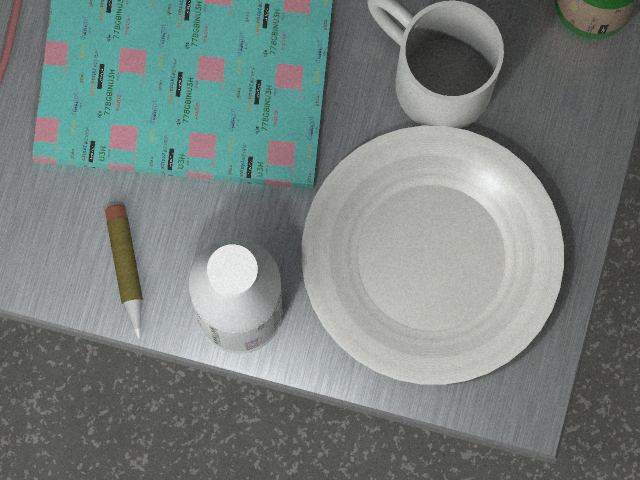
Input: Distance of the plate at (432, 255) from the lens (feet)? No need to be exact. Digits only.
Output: 5
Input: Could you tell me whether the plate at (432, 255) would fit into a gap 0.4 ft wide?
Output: no
